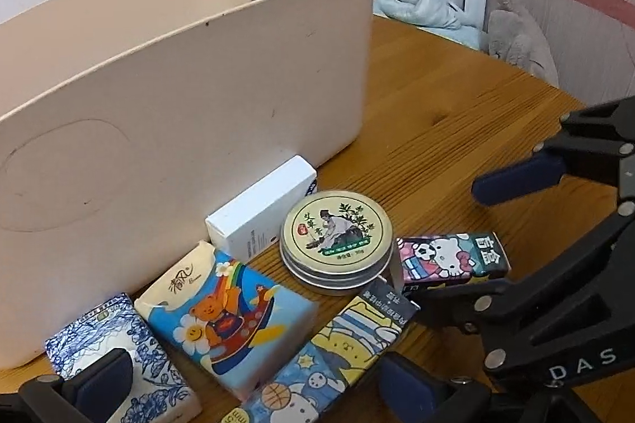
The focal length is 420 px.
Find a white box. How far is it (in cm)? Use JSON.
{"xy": [262, 209], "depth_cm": 19.1}
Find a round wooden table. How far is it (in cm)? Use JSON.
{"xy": [451, 126], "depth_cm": 26.9}
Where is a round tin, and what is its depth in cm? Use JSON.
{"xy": [334, 238], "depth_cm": 18.7}
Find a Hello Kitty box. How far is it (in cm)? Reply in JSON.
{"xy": [451, 254], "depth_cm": 16.8}
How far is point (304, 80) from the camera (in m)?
0.178
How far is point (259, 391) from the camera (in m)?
0.142
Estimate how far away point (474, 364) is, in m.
0.159
